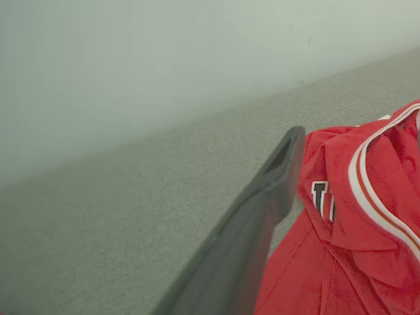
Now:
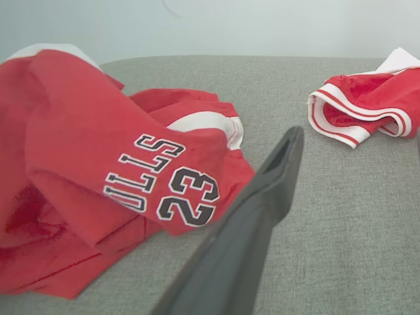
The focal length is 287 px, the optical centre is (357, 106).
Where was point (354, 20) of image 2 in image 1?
[195, 68]
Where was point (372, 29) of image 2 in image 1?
[222, 71]
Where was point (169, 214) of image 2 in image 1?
out of view
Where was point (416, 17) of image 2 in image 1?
[268, 43]
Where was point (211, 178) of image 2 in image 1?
out of view
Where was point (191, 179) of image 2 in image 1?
out of view
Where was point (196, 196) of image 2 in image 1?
out of view
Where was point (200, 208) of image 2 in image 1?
out of view
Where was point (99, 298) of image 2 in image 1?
out of view
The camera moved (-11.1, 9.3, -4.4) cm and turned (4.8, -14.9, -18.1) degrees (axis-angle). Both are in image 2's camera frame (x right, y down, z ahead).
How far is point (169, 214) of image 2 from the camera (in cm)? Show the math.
Same point in image 1: out of view, so can't triangulate
Depth: about 16.9 cm
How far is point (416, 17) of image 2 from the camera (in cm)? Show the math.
Same point in image 1: (268, 43)
Lens distortion: small
With the camera's turn undone = (268, 43) rotated by (-4.8, 14.9, 18.1) degrees = (364, 58)
Parallax in x = 364 - 416 = -52 px
Pixels from centre = 364 - 357 = 7 px
Depth = (focal length * move right - pixels from centre * move ahead) / parallax = (287 * (-11.1) - 7 * (-4.4)) / (-52) = (-3185.7 - (-30.8)) / (-52) = -3154.9 / (-52) = 60.7 cm
